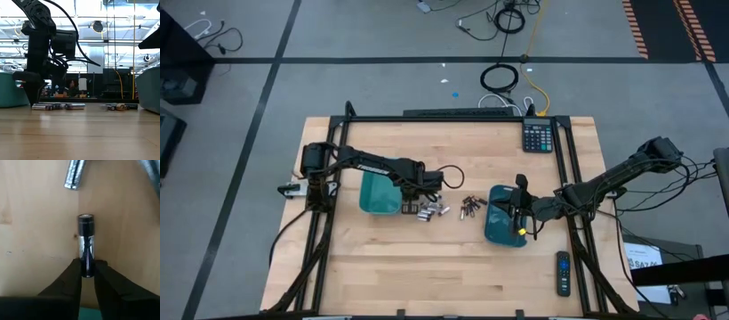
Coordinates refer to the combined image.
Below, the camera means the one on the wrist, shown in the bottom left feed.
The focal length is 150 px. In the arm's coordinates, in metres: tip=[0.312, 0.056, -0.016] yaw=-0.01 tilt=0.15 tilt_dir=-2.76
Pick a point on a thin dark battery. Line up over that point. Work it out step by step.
Thin dark battery: pixel (85, 243)
Spot straight below the gripper: (90, 266)
Error right in the image ≈ -0.002 m
Error up in the image ≈ 0.025 m
Image right, in the arm's axes = (cos(yaw), sin(yaw)) = (cos(-0.01), sin(-0.01)) = (1.000, -0.010)
Image up, in the arm's axes = (-sin(yaw), cos(yaw)) = (0.010, 1.000)
Move = error right × image right + error up × image up = -0.002 × (1.000, -0.010) + 0.025 × (0.010, 1.000) = (-0.002, 0.025) m
Goal = tip + move = (0.312, 0.056) + (-0.002, 0.025) = (0.310, 0.081) m
Distance to move = √((-0.002)² + 0.025²) = 0.025 m
Lined up before the move (within 0.02 m)? 0.025 ≥ 0.02, so no
